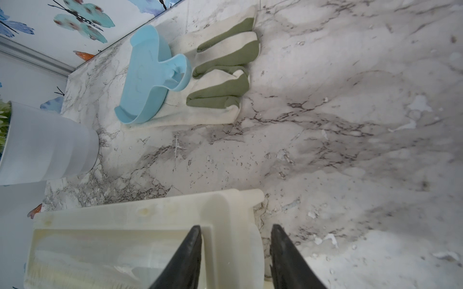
1. Given the gripper's current pointing direction, how far ahead of the fingertips is the cream-and-green cloth at [219, 48]?
Approximately 16.2cm.
2. How big is the sideways gap from the hand to the cream-and-green cloth at [219, 48], and which way?
1.8cm left.
3. Vertically, in the gripper's view, how far is the cream-and-green cloth at [219, 48] from the jaws' center line?
9.6cm up.
